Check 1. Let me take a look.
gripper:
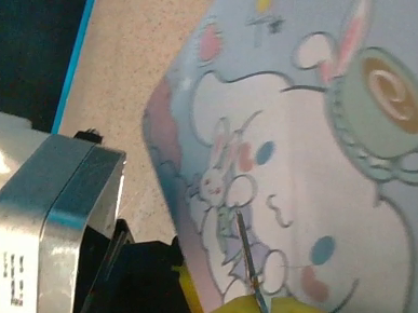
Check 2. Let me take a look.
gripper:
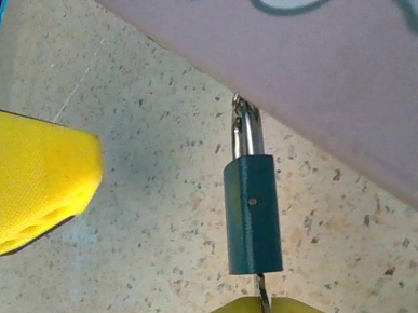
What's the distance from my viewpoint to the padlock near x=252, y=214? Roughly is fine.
0.09 metres
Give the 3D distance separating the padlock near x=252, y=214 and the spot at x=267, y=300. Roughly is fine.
0.02 metres
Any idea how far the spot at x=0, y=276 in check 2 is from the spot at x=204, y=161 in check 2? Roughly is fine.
0.25 metres
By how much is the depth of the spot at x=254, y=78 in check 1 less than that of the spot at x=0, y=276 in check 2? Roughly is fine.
0.22 metres
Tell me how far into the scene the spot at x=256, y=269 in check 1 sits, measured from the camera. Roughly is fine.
0.12 metres
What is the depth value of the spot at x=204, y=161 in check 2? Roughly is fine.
0.18 metres
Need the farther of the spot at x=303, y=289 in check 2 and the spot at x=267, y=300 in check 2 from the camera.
the spot at x=303, y=289 in check 2
